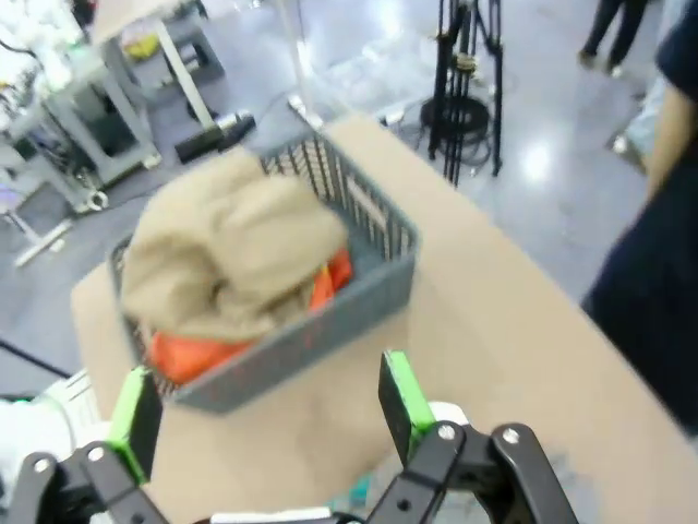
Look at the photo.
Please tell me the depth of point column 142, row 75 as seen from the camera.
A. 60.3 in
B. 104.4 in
B
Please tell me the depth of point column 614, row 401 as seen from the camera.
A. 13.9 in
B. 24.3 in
A
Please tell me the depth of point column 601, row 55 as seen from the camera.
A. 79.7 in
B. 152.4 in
A
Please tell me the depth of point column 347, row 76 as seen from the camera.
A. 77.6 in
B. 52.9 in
A
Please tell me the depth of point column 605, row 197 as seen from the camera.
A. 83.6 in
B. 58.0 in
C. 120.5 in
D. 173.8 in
B
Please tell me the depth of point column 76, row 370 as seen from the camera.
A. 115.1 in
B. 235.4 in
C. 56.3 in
C
